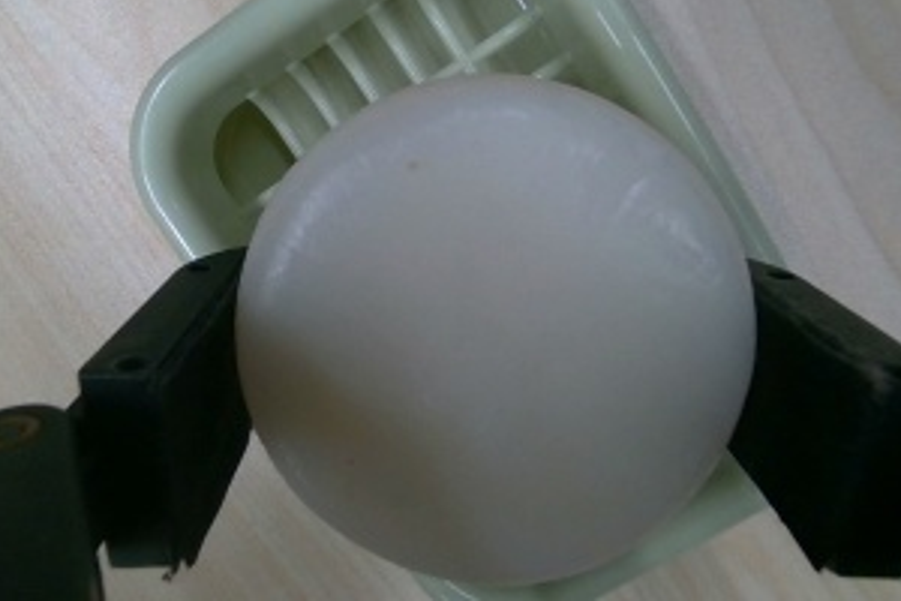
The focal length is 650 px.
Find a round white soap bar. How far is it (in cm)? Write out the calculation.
Location: (497, 311)
Edges: (238, 329), (752, 329)
Apparent size = 752 − 238 = 514 px
Real size ≈ 6.2 cm
Depth = focal length × real size ÷ apparent size = 650 × 6.2 ÷ 514 = 7.8 cm
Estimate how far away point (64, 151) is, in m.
0.14
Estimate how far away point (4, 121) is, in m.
0.14
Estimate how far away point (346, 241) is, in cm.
7.4
